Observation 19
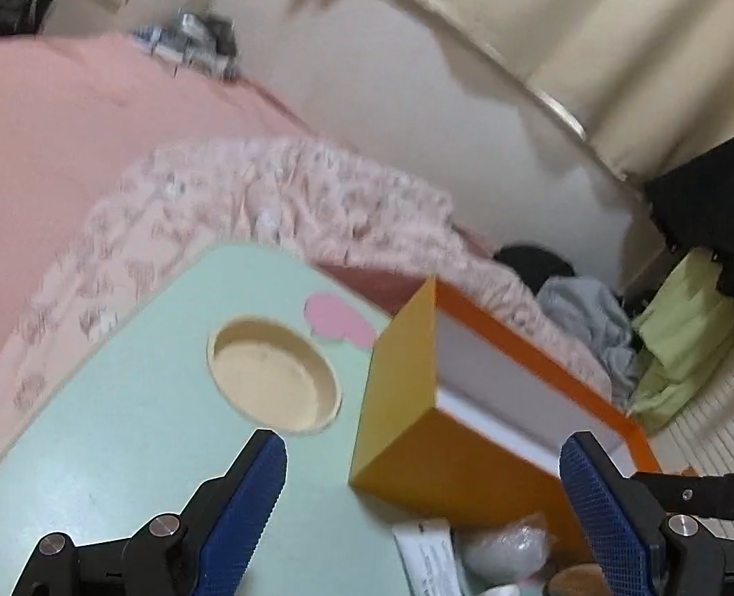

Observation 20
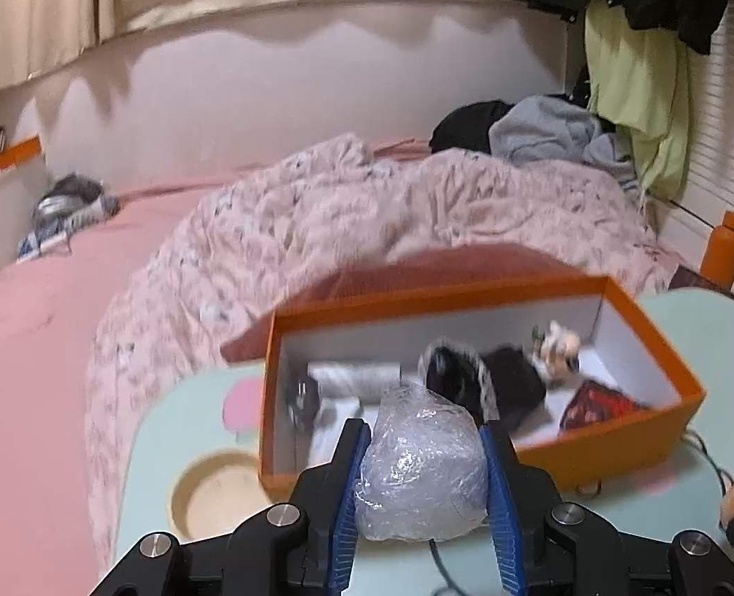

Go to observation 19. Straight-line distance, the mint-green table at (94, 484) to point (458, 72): 138.4 cm.
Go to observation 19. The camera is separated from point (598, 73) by 110.3 cm.
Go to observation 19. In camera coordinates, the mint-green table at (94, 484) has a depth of 12.0 cm.
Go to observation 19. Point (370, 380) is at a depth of 25.9 cm.
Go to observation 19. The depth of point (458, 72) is 120.4 cm.
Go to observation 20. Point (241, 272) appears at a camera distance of 74.2 cm.
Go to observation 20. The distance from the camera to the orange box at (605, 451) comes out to 19.0 cm.
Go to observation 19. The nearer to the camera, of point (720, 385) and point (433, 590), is point (433, 590).
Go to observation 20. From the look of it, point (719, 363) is 28.2 cm from the camera.
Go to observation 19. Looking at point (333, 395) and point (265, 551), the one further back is point (333, 395).
